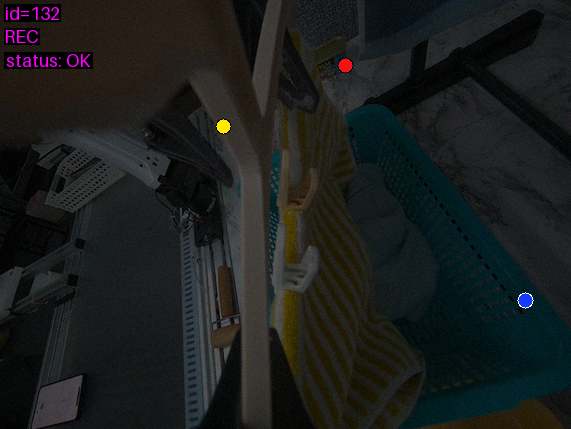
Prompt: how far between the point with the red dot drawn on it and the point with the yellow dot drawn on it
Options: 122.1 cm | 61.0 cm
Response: 61.0 cm

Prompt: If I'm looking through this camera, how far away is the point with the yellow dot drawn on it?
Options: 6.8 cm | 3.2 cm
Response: 6.8 cm

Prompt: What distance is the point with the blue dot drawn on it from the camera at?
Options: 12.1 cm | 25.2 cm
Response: 25.2 cm

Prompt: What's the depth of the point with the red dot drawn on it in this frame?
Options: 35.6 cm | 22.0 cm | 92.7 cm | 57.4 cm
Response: 57.4 cm

